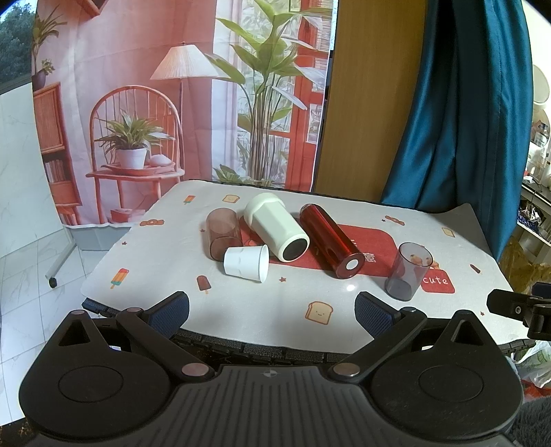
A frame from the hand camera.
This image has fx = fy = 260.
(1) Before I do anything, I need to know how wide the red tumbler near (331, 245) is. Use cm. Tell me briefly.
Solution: For the red tumbler near (331, 245), the width is 6.3 cm.
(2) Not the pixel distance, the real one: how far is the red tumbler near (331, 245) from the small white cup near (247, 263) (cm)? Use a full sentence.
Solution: Going straight from the red tumbler near (331, 245) to the small white cup covers 16.8 cm.
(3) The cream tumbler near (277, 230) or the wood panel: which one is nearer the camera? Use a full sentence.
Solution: Depth-wise, of the cream tumbler near (277, 230) and the wood panel, the nearer is the cream tumbler.
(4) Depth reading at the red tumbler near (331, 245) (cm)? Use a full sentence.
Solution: Looking through the camera, the red tumbler near (331, 245) is about 48.1 cm away.
